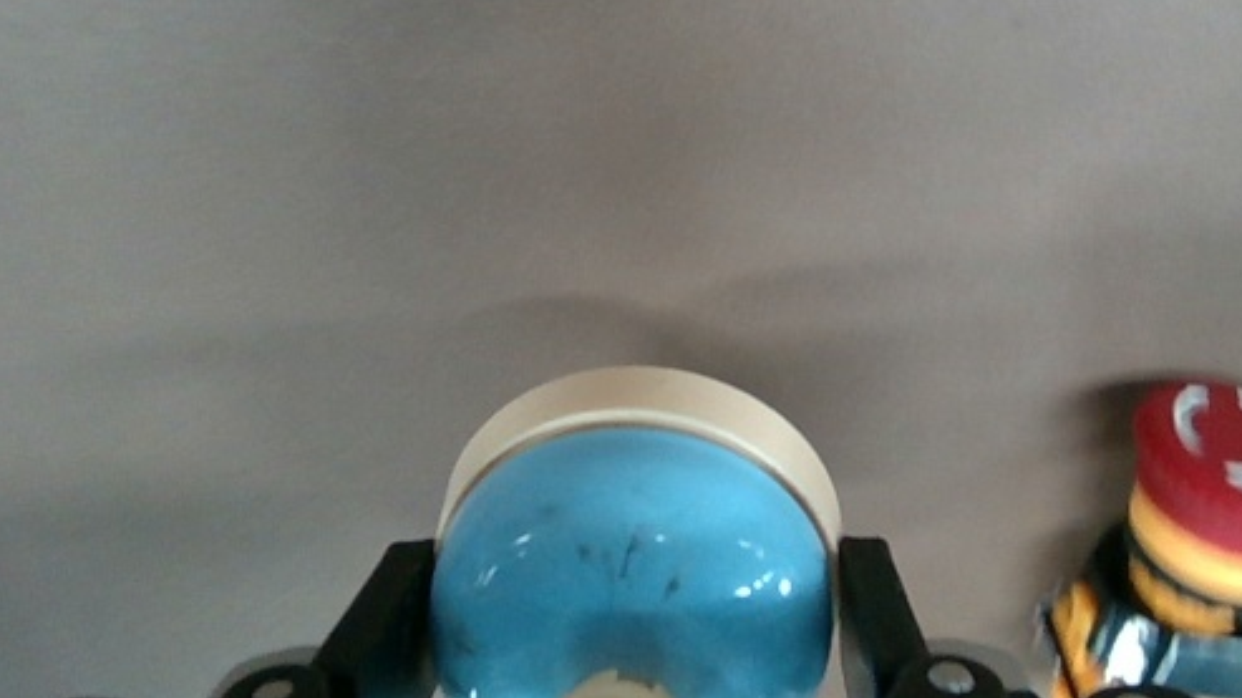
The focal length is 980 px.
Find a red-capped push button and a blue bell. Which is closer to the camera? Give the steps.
Red-capped push button: pixel (1223, 537), depth ~ 16.3 cm
Blue bell: pixel (636, 585), depth ~ 12.2 cm
Comparison: 12.2 < 16.3
Closer: blue bell
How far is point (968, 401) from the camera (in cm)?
19.0
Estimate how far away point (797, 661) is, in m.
0.130
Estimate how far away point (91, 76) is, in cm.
16.9
